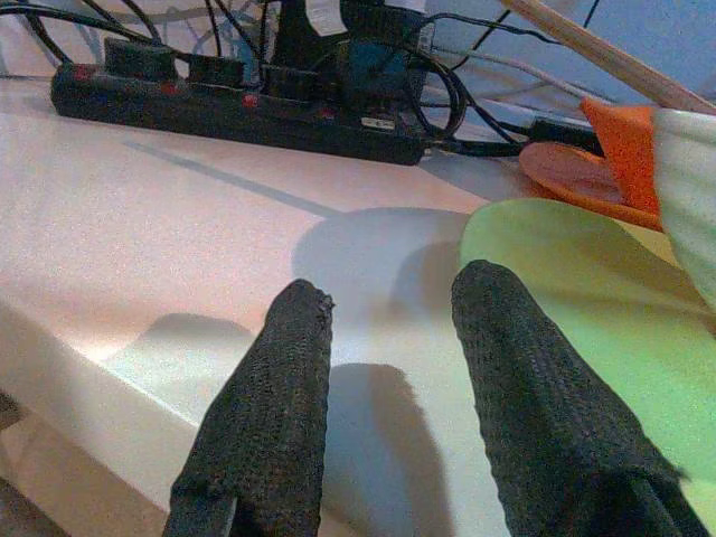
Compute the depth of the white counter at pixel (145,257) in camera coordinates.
15.8 cm.
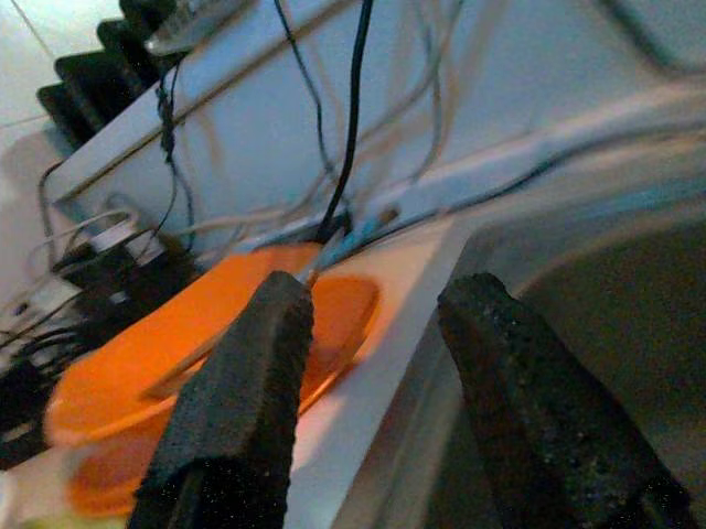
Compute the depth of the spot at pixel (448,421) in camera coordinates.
21.1 cm.
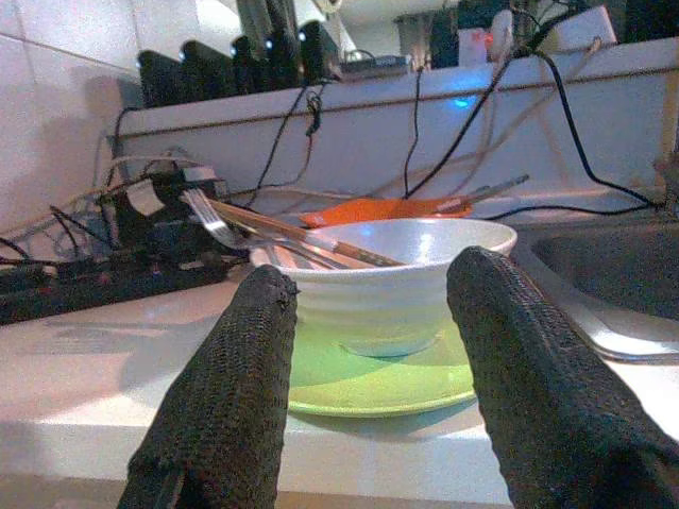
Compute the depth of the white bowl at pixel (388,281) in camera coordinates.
20.2 cm.
